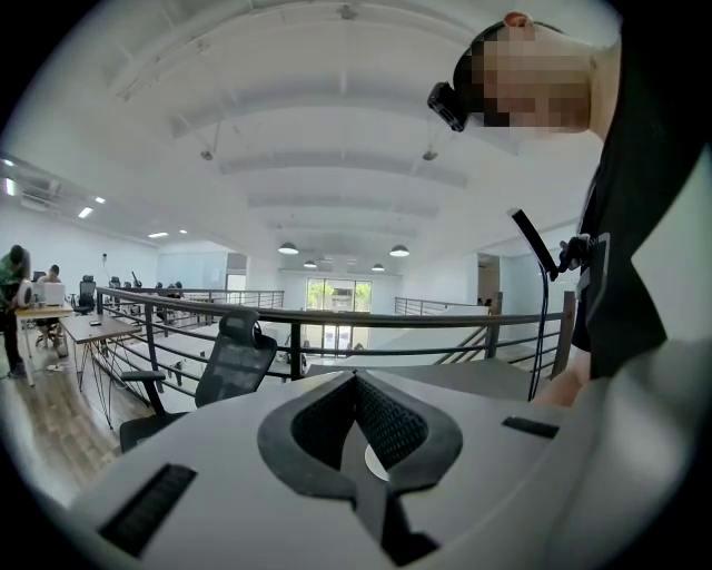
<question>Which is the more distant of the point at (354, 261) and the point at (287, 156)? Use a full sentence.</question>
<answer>Checking the point at (354, 261) against the point at (287, 156), the farther from the camera turns out to be the point at (354, 261).</answer>
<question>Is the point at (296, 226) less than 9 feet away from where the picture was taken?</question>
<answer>No.</answer>
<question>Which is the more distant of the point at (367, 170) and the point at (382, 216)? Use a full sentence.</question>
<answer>Of the point at (367, 170) and the point at (382, 216), the more remote from the camera is the point at (382, 216).</answer>
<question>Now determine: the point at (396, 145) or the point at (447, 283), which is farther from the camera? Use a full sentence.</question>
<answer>Between the point at (396, 145) and the point at (447, 283), the more distant from the lens is the point at (447, 283).</answer>
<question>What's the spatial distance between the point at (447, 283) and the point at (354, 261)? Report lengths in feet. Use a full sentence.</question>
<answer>In the real scene, the point at (447, 283) and the point at (354, 261) are separated by 14.0 feet, point to point.</answer>
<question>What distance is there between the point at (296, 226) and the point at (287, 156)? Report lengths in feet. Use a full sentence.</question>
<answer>The real-world distance between the point at (296, 226) and the point at (287, 156) is approximately 10.1 feet.</answer>
